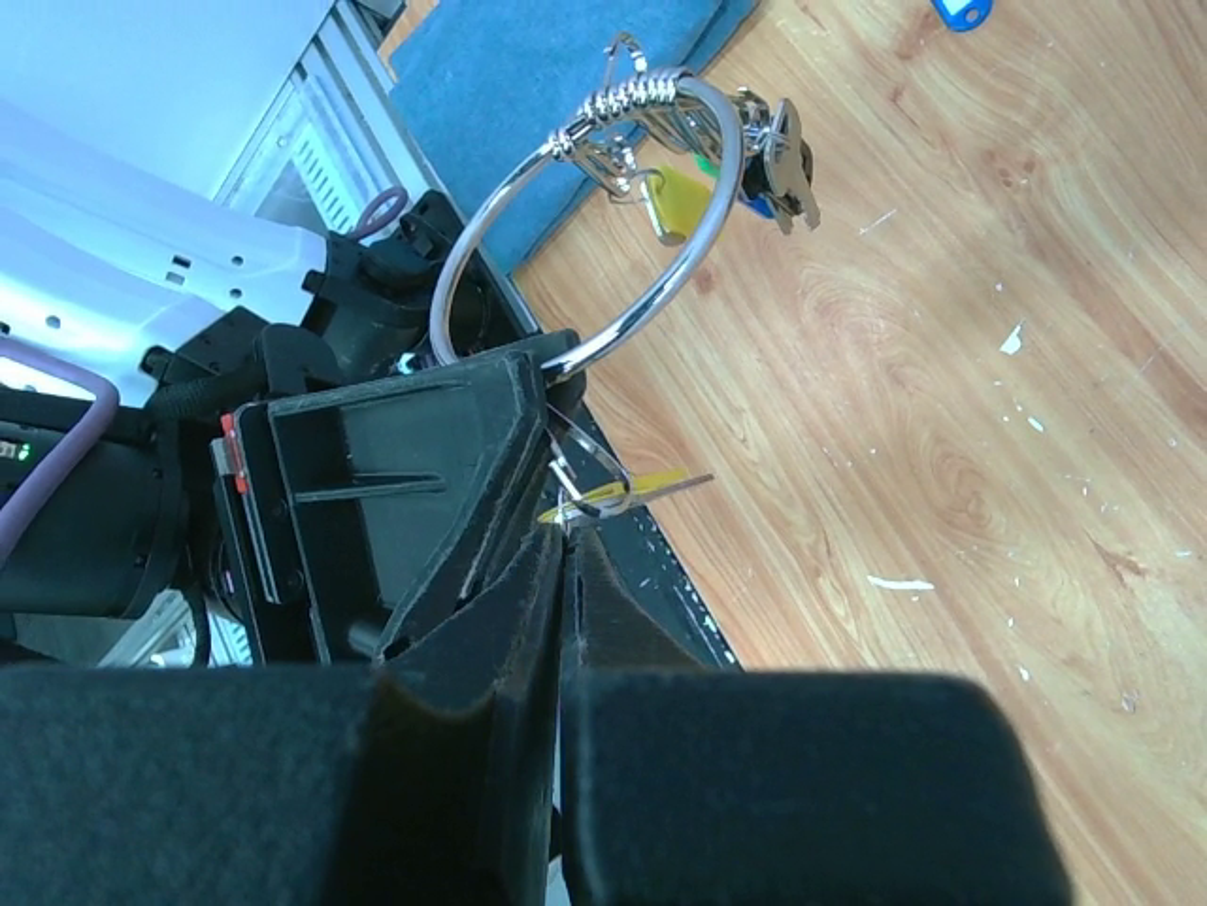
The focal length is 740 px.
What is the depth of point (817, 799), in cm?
3.0
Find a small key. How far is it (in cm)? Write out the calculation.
Location: (676, 199)
Endpoints: (654, 232), (686, 174)
Apparent span = √((686 - 654)² + (232 - 174)²) = 66 px
True span ≈ 2.2 cm
Distance from the camera = focal length · true span / apparent span = 740 · 2.2 / 66 = 24.7 cm
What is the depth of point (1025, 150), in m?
0.355
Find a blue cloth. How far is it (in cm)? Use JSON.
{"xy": [493, 74], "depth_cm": 51.1}
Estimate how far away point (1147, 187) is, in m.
0.329
